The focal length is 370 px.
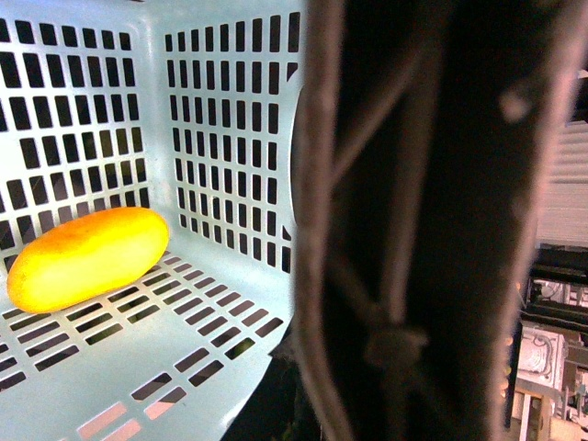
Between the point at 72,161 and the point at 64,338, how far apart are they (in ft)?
0.422

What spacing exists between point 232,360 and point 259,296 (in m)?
0.063

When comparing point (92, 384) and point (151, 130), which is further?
point (151, 130)

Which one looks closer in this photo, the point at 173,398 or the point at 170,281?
the point at 173,398

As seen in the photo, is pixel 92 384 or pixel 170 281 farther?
pixel 170 281

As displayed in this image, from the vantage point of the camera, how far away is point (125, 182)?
314 millimetres

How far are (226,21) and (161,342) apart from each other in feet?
0.736

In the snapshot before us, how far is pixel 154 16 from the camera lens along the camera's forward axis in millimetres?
277

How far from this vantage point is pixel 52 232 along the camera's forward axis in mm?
256

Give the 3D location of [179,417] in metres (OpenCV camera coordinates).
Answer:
(-0.063, 0.106, 0.200)

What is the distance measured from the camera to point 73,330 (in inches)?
9.82

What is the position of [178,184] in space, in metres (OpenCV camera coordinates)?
(-0.102, -0.037, 0.327)

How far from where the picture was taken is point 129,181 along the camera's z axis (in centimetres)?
31.6

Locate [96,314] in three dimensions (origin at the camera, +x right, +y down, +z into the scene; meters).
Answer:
(-0.142, 0.065, 0.264)

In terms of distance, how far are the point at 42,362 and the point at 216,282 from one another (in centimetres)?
12.8

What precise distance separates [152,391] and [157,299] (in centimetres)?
8.5

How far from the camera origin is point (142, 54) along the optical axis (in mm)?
291

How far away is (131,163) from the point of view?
0.312 metres

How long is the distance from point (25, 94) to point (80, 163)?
0.187 ft

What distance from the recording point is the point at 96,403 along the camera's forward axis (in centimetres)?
20.4

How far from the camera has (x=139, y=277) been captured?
29.7 centimetres
